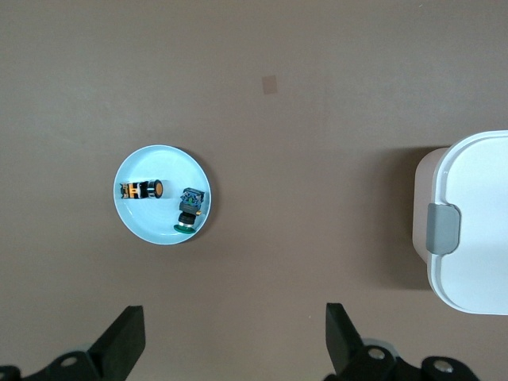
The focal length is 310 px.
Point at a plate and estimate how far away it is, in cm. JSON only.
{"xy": [151, 218], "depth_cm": 58.6}
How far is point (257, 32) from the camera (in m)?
0.514
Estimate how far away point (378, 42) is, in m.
0.496
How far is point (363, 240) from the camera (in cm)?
55.1
